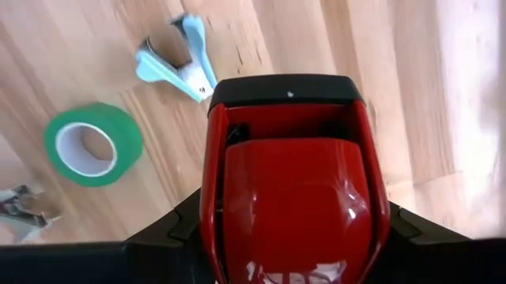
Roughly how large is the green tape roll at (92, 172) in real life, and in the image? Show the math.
Real span ≈ 7.1 cm
Edges: (50, 160), (139, 130)
Span in pixels = √((139 - 50)² + (160 - 130)²) = 94 px
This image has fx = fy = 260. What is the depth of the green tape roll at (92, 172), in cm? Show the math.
Depth = focal length × real span / span in pixels = 260 × 7.1 / 94 = 19.6 cm
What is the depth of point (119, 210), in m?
0.246
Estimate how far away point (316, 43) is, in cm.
18.9
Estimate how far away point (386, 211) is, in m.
0.061
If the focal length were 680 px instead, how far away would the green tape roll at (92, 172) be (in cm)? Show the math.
Depth = focal length × real span / span in pixels = 680 × 7.1 / 94 = 51.4 cm
